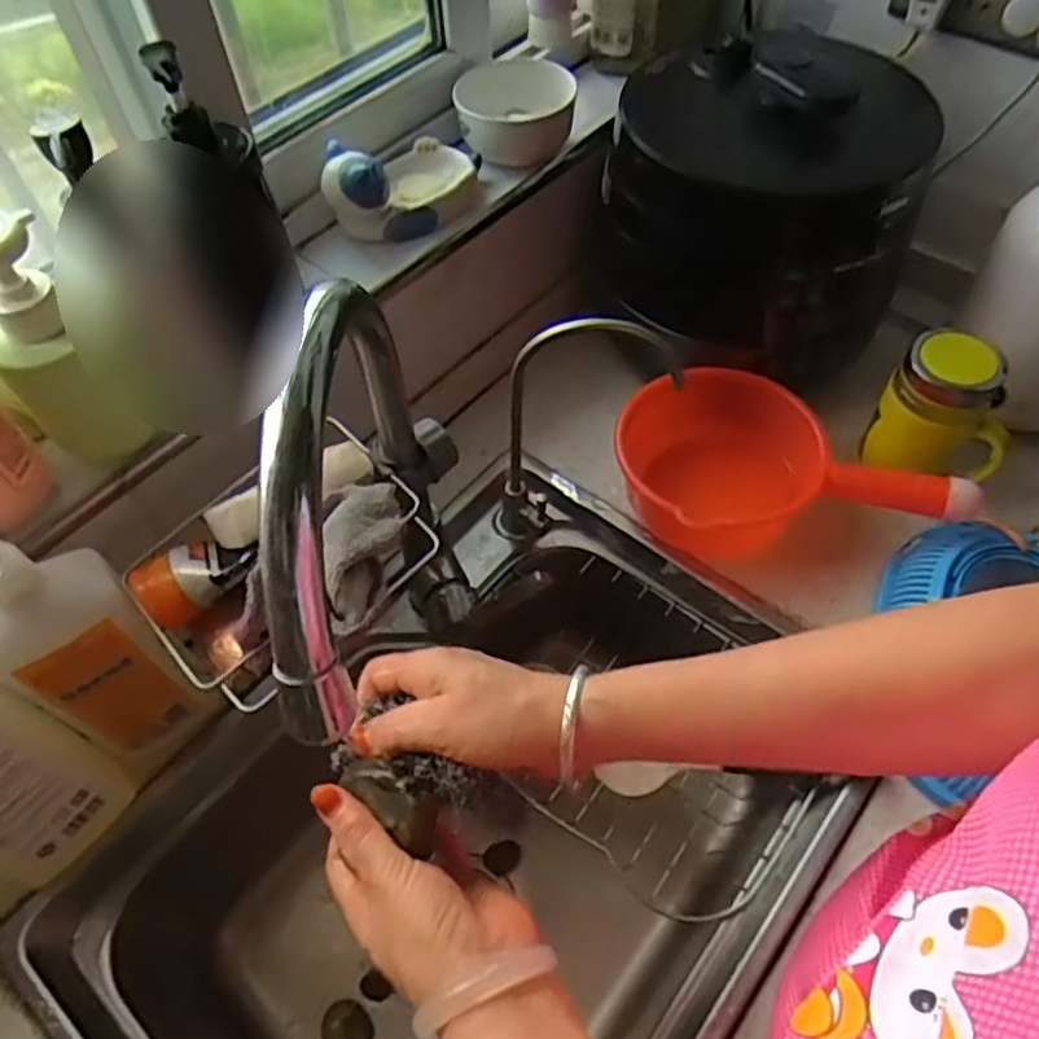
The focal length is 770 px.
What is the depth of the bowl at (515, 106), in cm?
70.6
